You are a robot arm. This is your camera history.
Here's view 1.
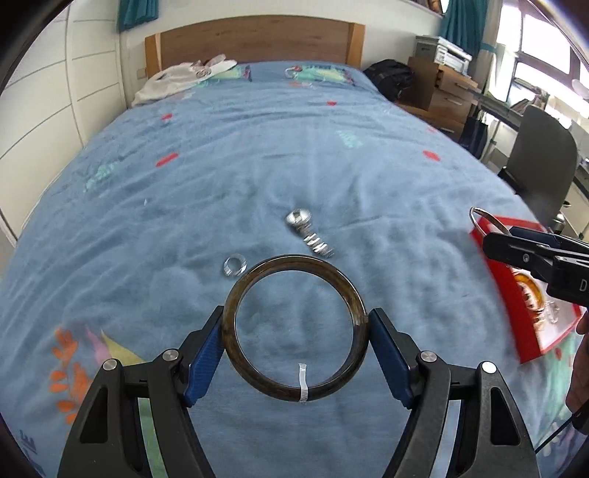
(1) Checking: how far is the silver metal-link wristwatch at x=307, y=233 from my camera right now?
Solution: 0.232 m
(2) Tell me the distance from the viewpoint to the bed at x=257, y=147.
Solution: 0.355 m
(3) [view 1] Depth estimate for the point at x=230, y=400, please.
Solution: 0.133 m
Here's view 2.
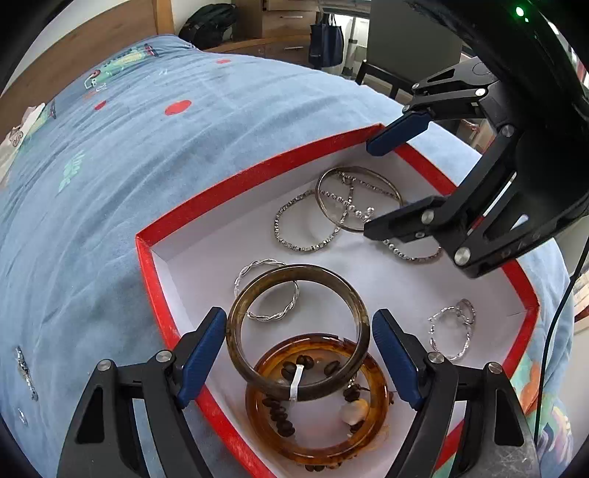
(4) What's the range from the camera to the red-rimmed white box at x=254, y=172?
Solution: 0.134 m
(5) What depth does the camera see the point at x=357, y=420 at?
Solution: 0.095 m
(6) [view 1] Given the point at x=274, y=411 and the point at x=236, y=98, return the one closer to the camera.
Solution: the point at x=274, y=411
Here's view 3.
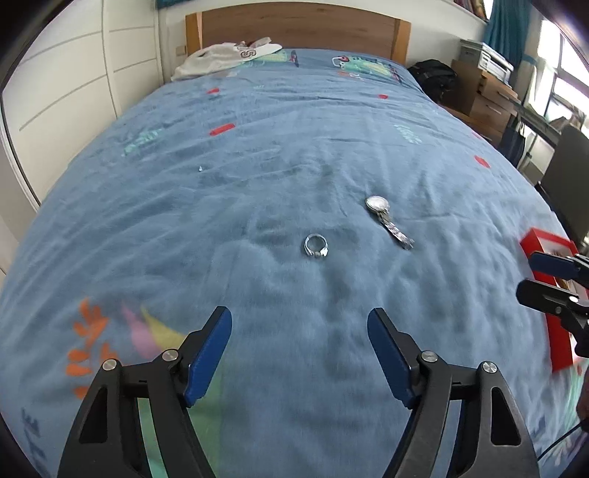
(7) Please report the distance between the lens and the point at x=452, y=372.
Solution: 0.061 m
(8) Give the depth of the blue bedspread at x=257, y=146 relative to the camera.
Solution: 0.285 m
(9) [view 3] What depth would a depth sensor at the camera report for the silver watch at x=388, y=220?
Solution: 0.213 m
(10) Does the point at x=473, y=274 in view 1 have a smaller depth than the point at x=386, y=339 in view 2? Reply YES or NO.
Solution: NO
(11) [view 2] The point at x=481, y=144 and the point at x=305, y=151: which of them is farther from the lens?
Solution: the point at x=481, y=144
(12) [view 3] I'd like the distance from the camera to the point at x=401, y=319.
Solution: 0.157 m
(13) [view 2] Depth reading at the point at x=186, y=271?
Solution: 0.136 m
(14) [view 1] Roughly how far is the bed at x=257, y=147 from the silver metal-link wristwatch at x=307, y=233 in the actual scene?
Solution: 0.216 m
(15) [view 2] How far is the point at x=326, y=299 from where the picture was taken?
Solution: 0.134 m
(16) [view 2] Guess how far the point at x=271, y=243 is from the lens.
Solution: 0.149 m
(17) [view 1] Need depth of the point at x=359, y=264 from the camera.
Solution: 0.211 m
